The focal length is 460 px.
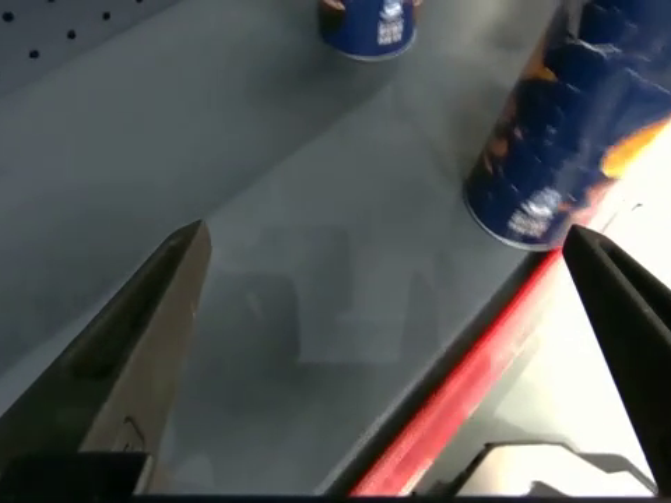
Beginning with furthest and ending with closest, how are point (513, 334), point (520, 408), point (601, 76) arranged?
point (520, 408)
point (513, 334)
point (601, 76)

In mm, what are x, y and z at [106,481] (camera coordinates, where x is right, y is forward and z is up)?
(-31, 62, -31)

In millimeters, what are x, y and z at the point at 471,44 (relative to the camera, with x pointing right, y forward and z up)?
(95, 318, 144)

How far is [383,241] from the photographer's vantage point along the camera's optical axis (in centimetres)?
24.2

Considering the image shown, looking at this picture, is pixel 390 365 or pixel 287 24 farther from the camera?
pixel 287 24

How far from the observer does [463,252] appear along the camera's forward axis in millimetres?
240

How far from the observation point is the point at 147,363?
8.7cm

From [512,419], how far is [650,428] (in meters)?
1.07

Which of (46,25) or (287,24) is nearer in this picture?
(46,25)

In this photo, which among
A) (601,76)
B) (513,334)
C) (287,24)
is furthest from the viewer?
(287,24)

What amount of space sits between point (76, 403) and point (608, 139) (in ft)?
0.61

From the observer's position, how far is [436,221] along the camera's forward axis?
0.25m

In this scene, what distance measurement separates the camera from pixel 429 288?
230 millimetres

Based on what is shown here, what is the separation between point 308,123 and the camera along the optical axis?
27.9 cm

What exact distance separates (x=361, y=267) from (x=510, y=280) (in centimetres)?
7.8

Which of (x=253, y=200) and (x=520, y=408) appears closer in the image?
(x=253, y=200)

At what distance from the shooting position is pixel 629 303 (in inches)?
3.70

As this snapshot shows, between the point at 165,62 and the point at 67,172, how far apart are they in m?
0.10

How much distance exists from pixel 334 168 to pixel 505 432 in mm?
959

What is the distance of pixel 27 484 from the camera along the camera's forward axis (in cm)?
6.1

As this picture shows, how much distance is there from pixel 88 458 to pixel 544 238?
22.4 centimetres

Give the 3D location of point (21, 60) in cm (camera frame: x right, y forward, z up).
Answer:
(-18.1, 27.5, 11.0)

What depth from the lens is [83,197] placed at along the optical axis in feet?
0.82
